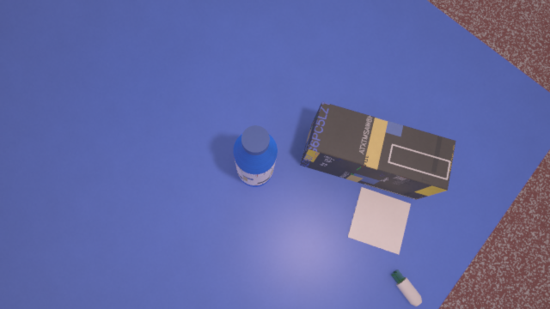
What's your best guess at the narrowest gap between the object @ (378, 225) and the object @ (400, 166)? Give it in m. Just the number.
0.006
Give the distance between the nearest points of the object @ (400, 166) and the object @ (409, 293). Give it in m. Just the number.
0.105
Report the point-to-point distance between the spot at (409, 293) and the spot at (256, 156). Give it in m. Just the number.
0.290
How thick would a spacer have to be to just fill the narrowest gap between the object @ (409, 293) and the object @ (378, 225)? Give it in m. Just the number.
0.021
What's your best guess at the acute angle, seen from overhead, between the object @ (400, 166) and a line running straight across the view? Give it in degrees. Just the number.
16
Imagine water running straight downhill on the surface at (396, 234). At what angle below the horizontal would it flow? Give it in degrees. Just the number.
0
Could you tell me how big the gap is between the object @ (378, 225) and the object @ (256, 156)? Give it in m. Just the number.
0.131
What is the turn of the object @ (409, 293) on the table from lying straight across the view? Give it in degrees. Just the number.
54
